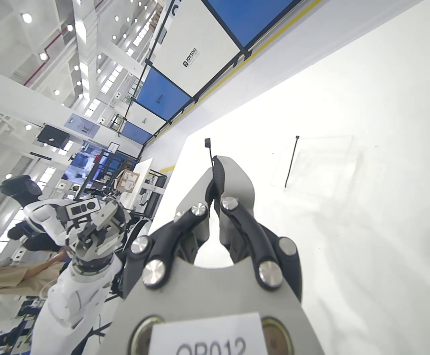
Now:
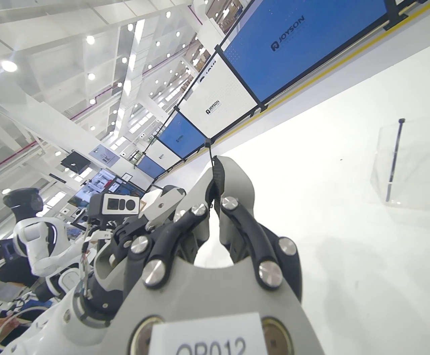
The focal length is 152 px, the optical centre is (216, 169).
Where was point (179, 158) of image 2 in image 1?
[164, 121]
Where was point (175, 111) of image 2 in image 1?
[148, 66]
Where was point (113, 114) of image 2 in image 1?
[75, 71]
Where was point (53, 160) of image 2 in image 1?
[27, 135]
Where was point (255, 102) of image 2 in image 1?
[237, 47]
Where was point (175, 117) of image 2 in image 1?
[150, 74]
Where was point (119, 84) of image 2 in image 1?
[70, 28]
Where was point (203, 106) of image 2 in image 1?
[178, 57]
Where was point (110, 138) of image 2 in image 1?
[81, 102]
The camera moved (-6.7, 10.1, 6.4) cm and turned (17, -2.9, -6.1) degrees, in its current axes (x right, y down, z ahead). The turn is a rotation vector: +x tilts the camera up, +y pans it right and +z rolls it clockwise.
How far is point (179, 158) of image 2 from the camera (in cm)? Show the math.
In image 1: (164, 121)
Lens distortion: small
With the camera's turn undone = (164, 121) rotated by (-17, 2.9, 6.1) degrees = (178, 163)
Shift in y = 163 - 158 = 5 px, too small to triangulate
Depth ~ 404.1 cm
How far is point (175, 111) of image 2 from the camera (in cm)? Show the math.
In image 1: (148, 66)
Lens distortion: small
With the camera's turn undone = (148, 66) rotated by (-17, 2.9, 6.1) degrees = (173, 118)
Shift in y = 118 - 111 = 7 px, too small to triangulate
Depth ~ 298.8 cm
